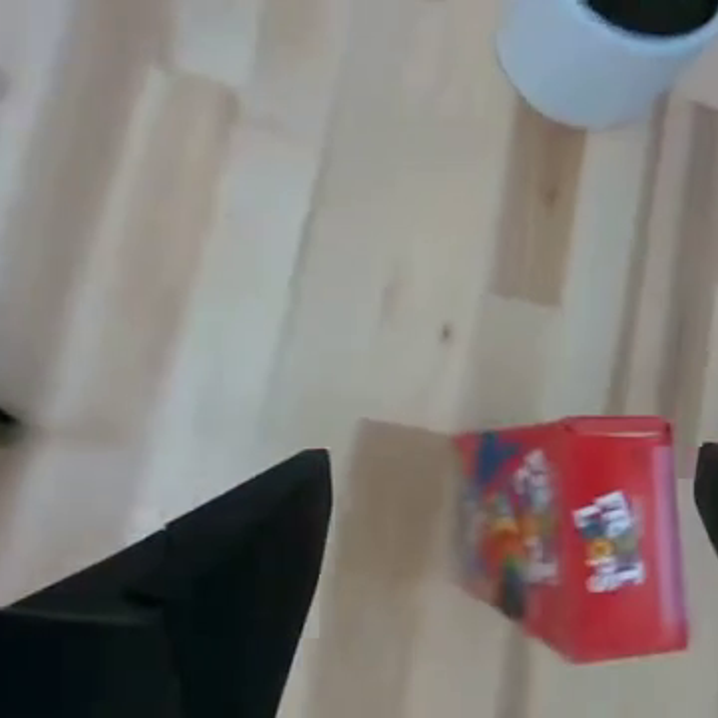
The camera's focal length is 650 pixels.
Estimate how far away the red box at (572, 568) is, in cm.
19.6
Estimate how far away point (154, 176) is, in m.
0.30
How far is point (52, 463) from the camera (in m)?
0.28
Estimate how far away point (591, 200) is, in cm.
35.4
